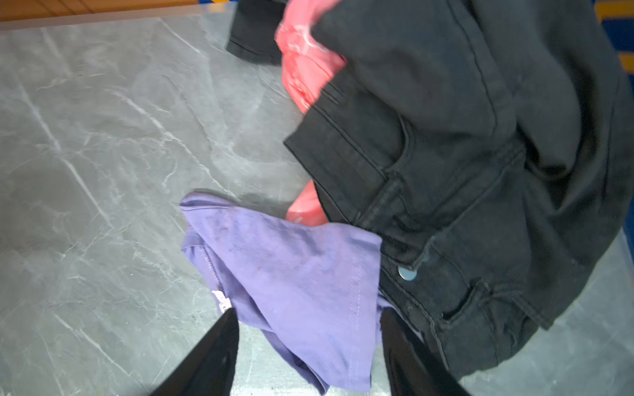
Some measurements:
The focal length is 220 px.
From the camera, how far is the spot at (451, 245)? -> about 7.9in
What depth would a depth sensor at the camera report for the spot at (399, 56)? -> about 7.3in
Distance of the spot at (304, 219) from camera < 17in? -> yes
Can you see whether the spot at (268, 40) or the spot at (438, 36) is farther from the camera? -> the spot at (268, 40)
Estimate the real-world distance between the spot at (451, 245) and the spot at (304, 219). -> about 5.8in
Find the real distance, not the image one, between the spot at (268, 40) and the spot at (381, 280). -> about 13.1in
